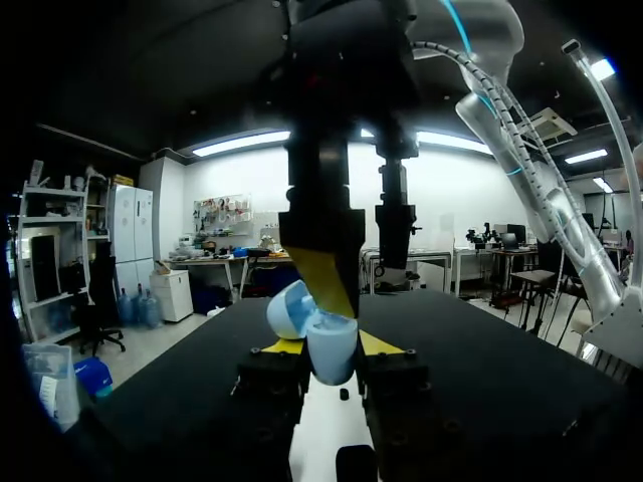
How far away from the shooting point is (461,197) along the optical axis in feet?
10.05

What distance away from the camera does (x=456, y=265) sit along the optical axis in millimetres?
2713

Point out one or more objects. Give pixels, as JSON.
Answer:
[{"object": "open light-blue plastic earbud case", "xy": [313, 325]}]

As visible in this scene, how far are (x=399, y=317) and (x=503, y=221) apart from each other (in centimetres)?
403.3

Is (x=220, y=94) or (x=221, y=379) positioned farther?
(x=220, y=94)

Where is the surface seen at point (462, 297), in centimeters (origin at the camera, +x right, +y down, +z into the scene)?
(193.2, 68.7, 278.5)

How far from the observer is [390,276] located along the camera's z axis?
2999mm

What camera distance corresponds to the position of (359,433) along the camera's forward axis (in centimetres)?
14.6

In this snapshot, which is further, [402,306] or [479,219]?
[479,219]

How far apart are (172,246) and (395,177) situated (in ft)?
12.56

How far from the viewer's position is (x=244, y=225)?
303.0 centimetres

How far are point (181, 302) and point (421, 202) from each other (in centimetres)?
370.6

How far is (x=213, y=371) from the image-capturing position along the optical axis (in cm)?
24.6

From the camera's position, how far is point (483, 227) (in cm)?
304.2

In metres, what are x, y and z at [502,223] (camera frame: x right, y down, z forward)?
(3.119, -0.554, 3.047)

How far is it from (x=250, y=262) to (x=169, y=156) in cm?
251.9

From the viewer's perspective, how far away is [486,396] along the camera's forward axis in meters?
0.16

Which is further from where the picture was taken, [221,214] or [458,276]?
[221,214]
